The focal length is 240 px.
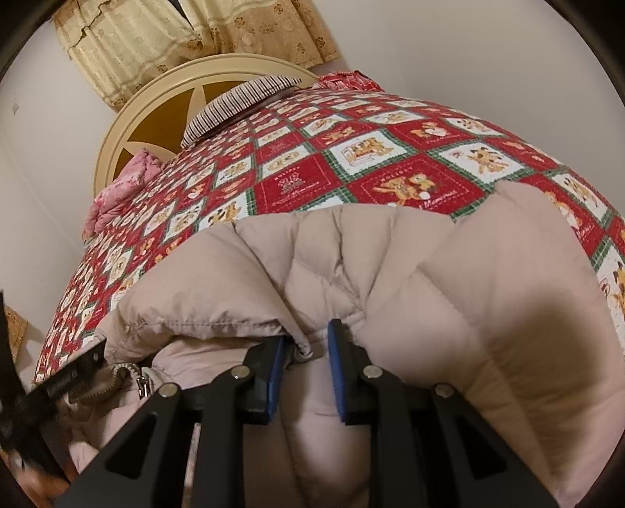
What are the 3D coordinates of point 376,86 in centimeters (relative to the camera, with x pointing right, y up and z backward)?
(36.5, 93.1, -93.0)

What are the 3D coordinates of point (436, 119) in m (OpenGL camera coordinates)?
(0.189, 0.214, -0.259)

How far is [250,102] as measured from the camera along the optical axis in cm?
86.1

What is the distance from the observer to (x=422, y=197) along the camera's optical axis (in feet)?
0.540

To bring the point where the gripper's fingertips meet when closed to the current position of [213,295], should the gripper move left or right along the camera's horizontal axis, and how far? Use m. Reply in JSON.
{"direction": "left", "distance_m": 0.046}

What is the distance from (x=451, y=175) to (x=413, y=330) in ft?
0.525

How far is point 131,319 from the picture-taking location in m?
0.125

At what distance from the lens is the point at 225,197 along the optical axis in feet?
1.056

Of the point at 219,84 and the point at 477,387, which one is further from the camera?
the point at 219,84

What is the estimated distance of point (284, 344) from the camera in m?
0.099

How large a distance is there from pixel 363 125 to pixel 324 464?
1.215 ft

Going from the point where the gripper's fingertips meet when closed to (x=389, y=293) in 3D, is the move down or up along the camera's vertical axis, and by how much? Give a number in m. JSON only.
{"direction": "up", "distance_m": 0.025}

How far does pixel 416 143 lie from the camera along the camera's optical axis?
22.1 centimetres

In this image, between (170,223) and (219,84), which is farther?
(219,84)

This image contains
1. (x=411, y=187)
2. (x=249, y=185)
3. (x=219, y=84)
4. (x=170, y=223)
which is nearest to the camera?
(x=411, y=187)

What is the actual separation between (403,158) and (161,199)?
558 mm

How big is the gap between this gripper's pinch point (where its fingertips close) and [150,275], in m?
0.110

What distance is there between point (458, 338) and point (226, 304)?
9.9 cm

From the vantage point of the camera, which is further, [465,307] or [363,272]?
[363,272]

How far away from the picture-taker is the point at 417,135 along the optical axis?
233mm

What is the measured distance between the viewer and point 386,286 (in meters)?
0.109

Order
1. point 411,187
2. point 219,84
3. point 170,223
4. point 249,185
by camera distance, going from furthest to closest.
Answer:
point 219,84, point 170,223, point 249,185, point 411,187

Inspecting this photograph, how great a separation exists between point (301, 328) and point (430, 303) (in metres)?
0.063

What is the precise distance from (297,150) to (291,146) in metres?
0.032

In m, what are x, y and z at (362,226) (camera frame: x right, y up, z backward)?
(0.032, 0.024, -0.132)

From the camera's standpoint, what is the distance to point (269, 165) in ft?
1.101

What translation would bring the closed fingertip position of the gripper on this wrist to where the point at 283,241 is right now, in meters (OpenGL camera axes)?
(-0.014, 0.052, -0.011)
